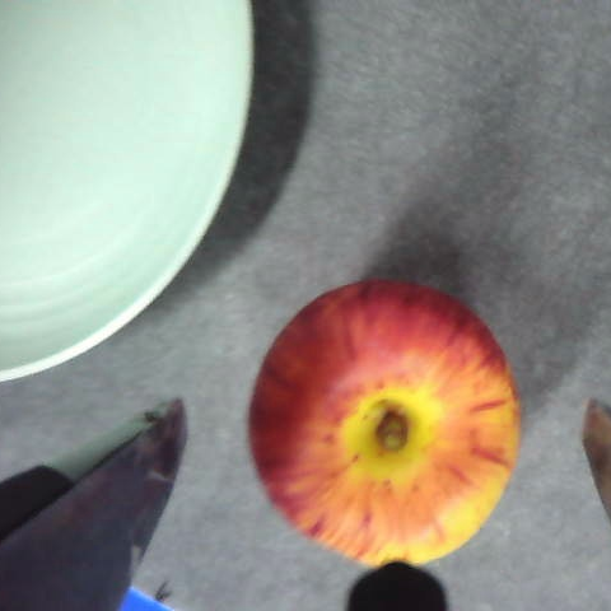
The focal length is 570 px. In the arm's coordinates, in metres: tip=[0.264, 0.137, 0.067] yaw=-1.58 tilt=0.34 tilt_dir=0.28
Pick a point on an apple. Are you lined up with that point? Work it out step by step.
Apple: pixel (385, 423)
Where the gripper would land: (387, 414)
Error right in the image: about -0.001 m
Error up in the image: about -0.003 m
Image right, in the arm's axes = (cos(yaw), sin(yaw)) = (cos(-1.58), sin(-1.58)) = (-0.009, -1.000)
Image up, in the arm's axes = (-sin(yaw), cos(yaw)) = (1.000, -0.009)
Move = error right * image right + error up * image up = -0.001 * (-0.009, -1.000) + (-0.003) * (1.000, -0.009) = (-0.003, 0.001) m
Goal = tip + move = (0.264, 0.137) + (-0.003, 0.001) = (0.261, 0.138) m
Length of the move = sqrt((-0.003)^2 + 0.001^2) = 0.003 m
Lined up (within 0.02 m)? 0.003 < 0.02, so yes
